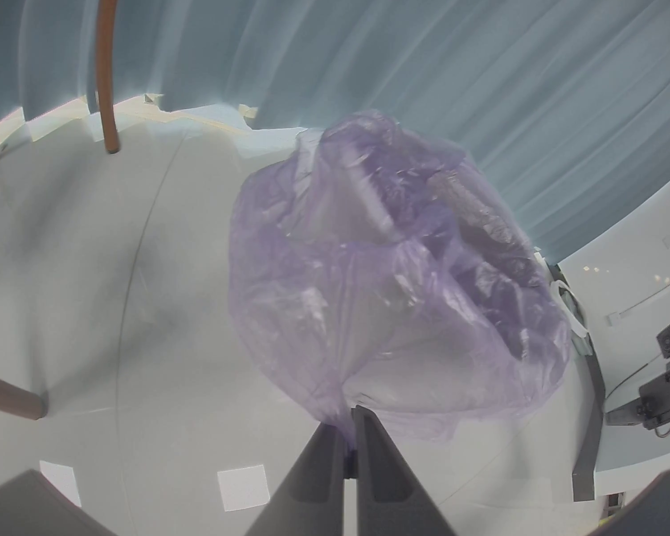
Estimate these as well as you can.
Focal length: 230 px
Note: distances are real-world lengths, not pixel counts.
Input: I'd like to know the distance between the spot at pixel (243, 487) and the spot at pixel (198, 413).
Output: 0.091 m
Input: Tell me: the spot at pixel (198, 413) or the spot at pixel (158, 183), which is nearer the camera?
Output: The spot at pixel (198, 413)
Input: what depth is the spot at pixel (220, 251) at
Output: 0.309 m
Input: Answer this for the image: the spot at pixel (243, 487) closer to the camera than the spot at pixel (236, 164)? True or false?
Output: True
Input: Quick one: depth of the spot at pixel (218, 308)?
Output: 0.265 m
Input: Depth of the spot at pixel (244, 401) from the viewer?
Output: 0.222 m
Input: How far do you reckon the spot at pixel (244, 401) is from the spot at pixel (158, 183)?
Output: 0.354 m
